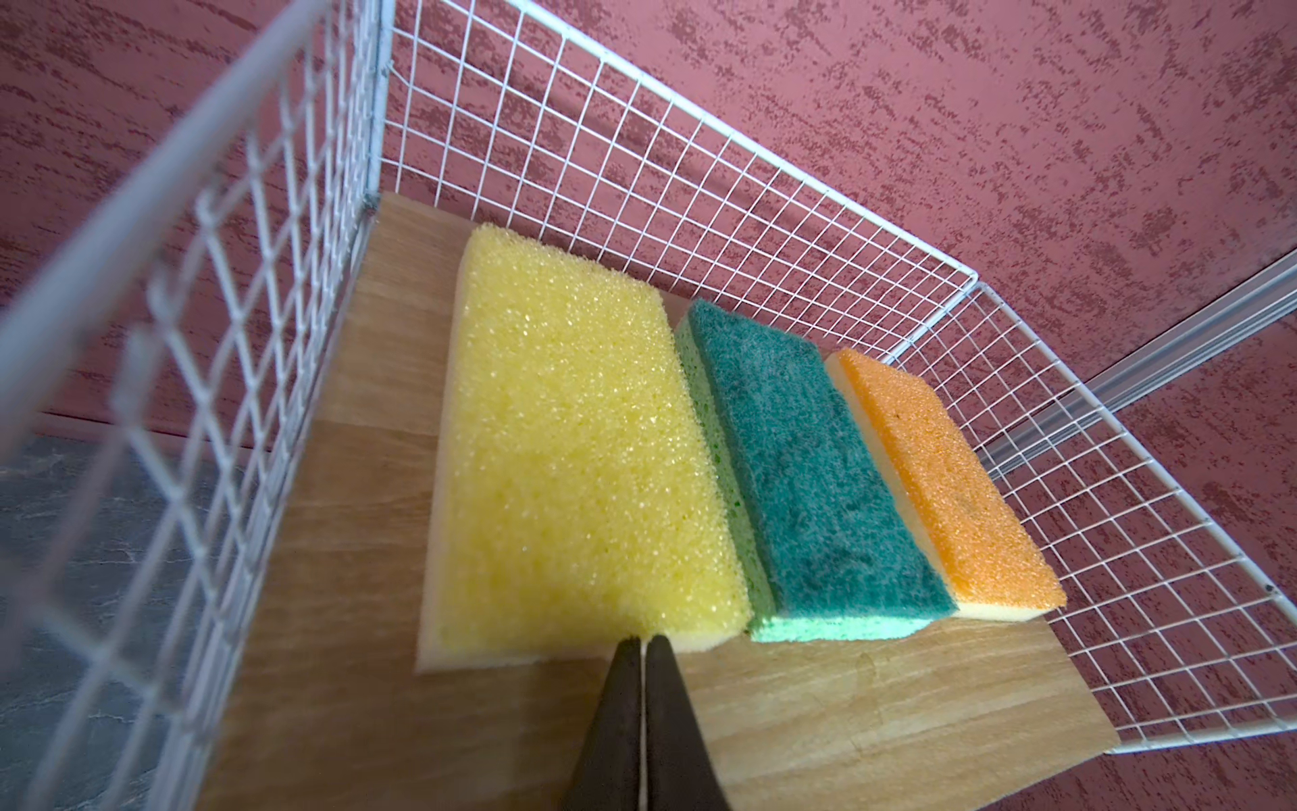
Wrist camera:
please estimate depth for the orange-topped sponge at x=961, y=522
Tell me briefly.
18.0 centimeters, roughly.
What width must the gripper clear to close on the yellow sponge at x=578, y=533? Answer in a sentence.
I'd say 7.0 centimeters.
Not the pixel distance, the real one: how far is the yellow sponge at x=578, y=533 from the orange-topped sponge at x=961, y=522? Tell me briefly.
~16.3 centimeters
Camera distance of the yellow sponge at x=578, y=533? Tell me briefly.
Estimated at 9.7 centimeters.
